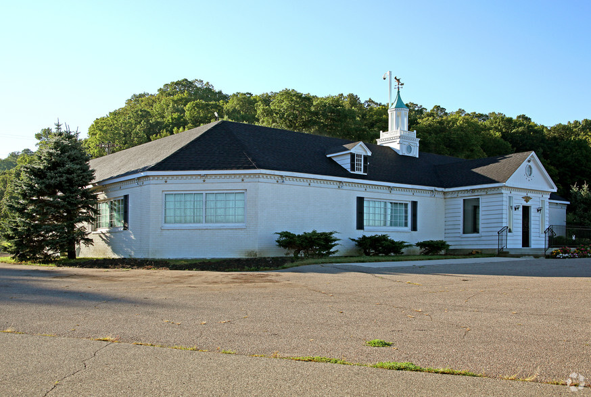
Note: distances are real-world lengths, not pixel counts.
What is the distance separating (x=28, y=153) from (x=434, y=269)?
172 feet

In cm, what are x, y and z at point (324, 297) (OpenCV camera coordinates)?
(58, 200, 1042)

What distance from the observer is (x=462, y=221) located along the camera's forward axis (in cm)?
2708

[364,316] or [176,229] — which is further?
[176,229]

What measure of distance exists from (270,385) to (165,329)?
2908 mm

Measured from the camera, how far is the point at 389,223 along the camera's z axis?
25531 mm

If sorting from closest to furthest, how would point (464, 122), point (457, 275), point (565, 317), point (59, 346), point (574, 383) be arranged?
point (574, 383), point (59, 346), point (565, 317), point (457, 275), point (464, 122)

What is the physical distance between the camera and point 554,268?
54.7 feet

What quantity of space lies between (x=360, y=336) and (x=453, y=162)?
2729 cm

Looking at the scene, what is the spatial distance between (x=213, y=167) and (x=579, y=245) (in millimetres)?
20294

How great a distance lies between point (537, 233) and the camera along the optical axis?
88.0 feet

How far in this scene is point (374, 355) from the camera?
5926 millimetres

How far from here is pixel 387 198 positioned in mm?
25438

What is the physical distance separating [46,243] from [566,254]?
22.1m

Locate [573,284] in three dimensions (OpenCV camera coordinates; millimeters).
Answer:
(6530, 2028, 12125)

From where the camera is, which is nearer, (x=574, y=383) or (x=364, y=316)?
(x=574, y=383)

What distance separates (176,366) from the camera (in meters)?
5.46

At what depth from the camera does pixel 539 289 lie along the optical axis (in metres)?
11.2

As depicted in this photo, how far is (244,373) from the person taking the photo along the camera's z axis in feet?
17.2

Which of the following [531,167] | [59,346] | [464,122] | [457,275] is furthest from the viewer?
[464,122]

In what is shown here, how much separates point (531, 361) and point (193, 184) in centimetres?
1732

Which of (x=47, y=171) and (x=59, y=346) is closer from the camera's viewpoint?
(x=59, y=346)

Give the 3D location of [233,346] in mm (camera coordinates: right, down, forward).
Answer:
(-762, 1821, 6352)
